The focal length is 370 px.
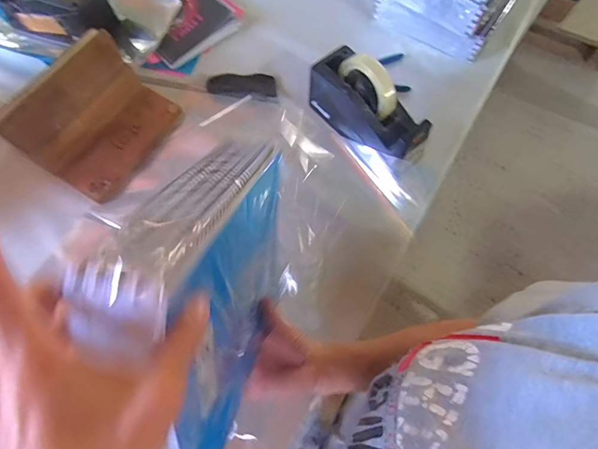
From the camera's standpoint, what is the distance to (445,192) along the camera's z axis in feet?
4.704

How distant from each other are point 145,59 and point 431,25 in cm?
51.8

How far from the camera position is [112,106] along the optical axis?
1.895 feet

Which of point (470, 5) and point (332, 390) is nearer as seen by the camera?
point (332, 390)

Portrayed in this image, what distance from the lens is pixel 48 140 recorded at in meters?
0.535

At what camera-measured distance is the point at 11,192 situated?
1.888 feet

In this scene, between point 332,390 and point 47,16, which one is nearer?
point 332,390

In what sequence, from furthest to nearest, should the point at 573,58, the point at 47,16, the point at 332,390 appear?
the point at 573,58, the point at 47,16, the point at 332,390

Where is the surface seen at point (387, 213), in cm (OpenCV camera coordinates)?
(13.1, -1.8, 55.9)

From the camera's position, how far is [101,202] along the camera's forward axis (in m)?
0.568

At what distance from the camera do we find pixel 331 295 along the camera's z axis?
1.896 feet

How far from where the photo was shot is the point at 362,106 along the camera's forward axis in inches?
21.50

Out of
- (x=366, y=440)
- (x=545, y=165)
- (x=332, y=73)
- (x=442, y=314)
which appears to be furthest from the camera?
(x=545, y=165)

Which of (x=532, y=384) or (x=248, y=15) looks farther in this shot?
(x=248, y=15)

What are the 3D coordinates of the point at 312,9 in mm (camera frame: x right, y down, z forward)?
(29, -456, 779)

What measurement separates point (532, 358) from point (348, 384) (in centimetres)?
23.0

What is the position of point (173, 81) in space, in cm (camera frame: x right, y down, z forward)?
(-22.3, -25.4, 64.8)

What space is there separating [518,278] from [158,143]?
51.02 inches

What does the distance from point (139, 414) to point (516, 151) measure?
1.679 metres

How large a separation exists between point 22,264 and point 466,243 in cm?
132.8

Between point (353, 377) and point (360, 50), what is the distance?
646mm

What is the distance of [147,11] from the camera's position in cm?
68.5

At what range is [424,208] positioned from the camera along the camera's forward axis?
558mm
